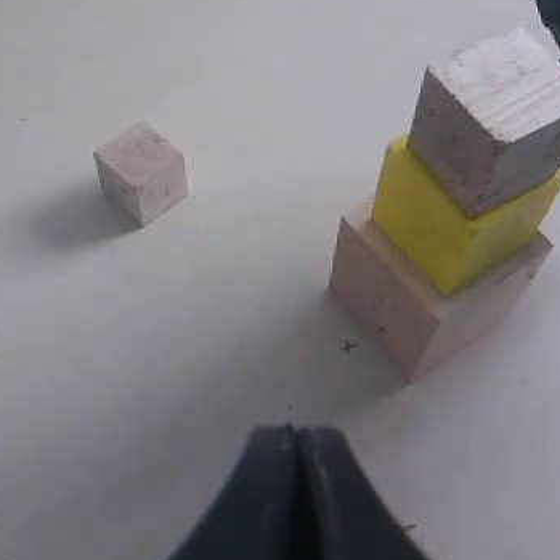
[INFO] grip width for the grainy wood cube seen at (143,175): 54mm
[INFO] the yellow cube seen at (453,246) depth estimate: 362mm
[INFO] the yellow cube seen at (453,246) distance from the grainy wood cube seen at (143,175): 201mm
